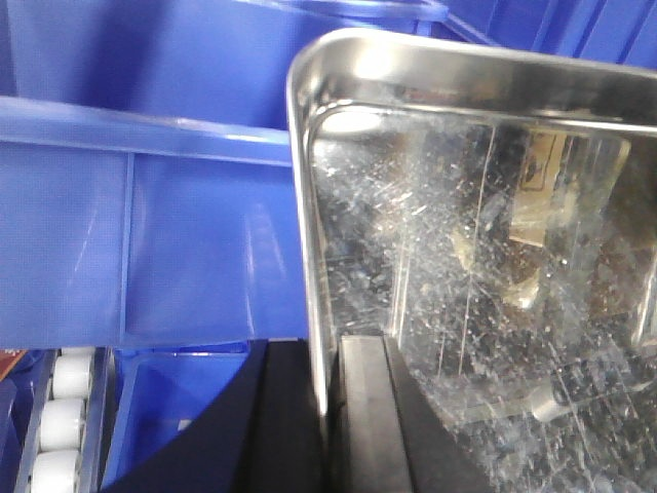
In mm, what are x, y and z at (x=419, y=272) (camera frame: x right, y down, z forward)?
(42, 19, 204)

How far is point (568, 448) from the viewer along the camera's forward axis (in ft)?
0.626

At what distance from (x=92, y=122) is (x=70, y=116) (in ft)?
0.035

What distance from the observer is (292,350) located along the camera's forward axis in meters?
0.106

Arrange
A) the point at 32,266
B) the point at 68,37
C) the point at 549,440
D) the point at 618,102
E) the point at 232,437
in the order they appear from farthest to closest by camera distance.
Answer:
the point at 68,37 → the point at 32,266 → the point at 618,102 → the point at 549,440 → the point at 232,437

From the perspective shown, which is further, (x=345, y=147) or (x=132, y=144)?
(x=132, y=144)

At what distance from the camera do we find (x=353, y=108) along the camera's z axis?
20.7cm

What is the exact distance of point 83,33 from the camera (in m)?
0.502

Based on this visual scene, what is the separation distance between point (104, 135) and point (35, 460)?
271 mm

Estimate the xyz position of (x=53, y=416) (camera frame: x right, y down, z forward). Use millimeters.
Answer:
(-209, 153, 409)

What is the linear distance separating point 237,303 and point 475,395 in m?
0.188

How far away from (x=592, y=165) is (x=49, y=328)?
31.6 cm

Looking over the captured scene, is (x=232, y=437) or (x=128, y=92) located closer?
(x=232, y=437)

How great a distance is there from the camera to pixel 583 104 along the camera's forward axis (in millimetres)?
232

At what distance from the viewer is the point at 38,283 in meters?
0.292

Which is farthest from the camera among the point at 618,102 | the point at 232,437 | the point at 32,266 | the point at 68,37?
the point at 68,37

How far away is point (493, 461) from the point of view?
17.5cm

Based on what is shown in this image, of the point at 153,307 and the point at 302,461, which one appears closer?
the point at 302,461

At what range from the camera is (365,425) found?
8.3 centimetres

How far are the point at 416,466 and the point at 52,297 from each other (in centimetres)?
28.3

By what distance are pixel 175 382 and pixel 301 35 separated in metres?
0.496

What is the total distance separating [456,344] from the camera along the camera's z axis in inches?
7.76

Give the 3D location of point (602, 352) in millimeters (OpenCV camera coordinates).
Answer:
(120, 54, 214)
